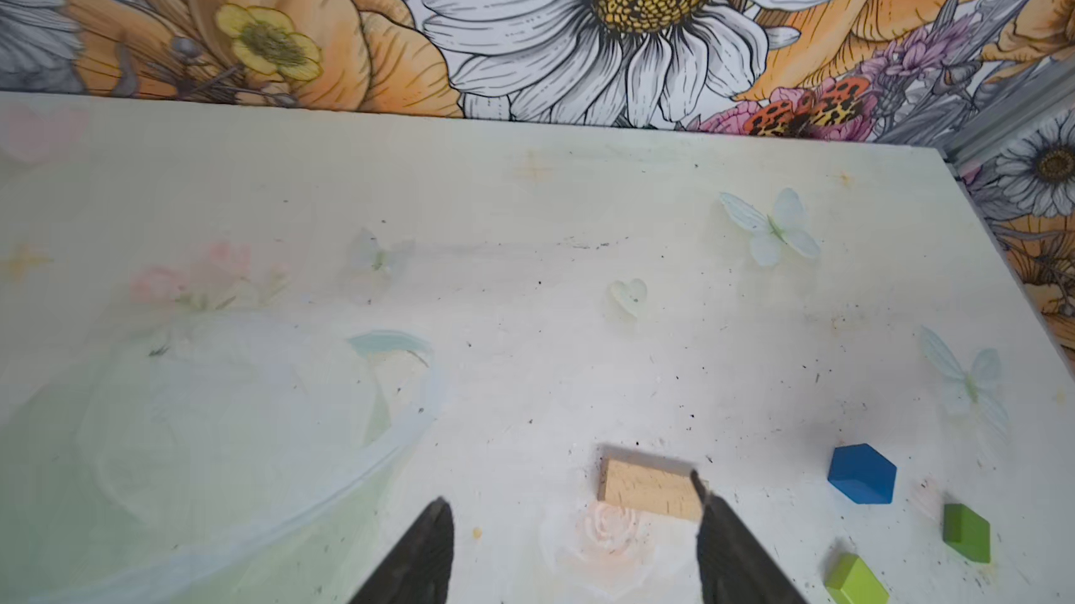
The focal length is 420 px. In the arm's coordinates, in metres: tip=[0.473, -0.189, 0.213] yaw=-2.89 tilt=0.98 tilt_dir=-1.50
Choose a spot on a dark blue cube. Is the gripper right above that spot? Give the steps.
Dark blue cube: at (859, 472)
Where the gripper would land: (489, 528)
Offset right in the image ~ 0.268 m
Offset up in the image ~ 0.031 m
Image right, in the arm's axes = (cos(yaw), sin(yaw)) = (cos(-2.89), sin(-2.89)) = (-0.969, -0.249)
Image up, in the arm's axes = (-sin(yaw), cos(yaw)) = (0.249, -0.969)
Move = offset right * image right + offset up * image up = 0.268 * (-0.969, -0.249) + 0.031 * (0.249, -0.969) = (-0.252, -0.097) m
New position = tip + move = (0.473, -0.189) + (-0.252, -0.097) = (0.221, -0.286) m
Distance to move = sqrt((-0.252)**2 + (-0.097)**2) = 0.270 m
Lined up (within 0.02 m)? 0.270 >= 0.02, so no
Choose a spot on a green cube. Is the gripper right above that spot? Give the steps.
Green cube: at (855, 587)
Where the gripper would land: (489, 528)
Offset right in the image ~ 0.252 m
Offset up in the image ~ -0.037 m
Image right, in the arm's axes = (cos(yaw), sin(yaw)) = (cos(-2.89), sin(-2.89)) = (-0.969, -0.249)
Image up, in the arm's axes = (-sin(yaw), cos(yaw)) = (0.249, -0.969)
Move = offset right * image right + offset up * image up = 0.252 * (-0.969, -0.249) + (-0.037) * (0.249, -0.969) = (-0.253, -0.027) m
New position = tip + move = (0.473, -0.189) + (-0.253, -0.027) = (0.220, -0.216) m
Distance to move = sqrt((-0.253)**2 + (-0.027)**2) = 0.254 m
Lined up (within 0.02 m)? 0.254 >= 0.02, so no
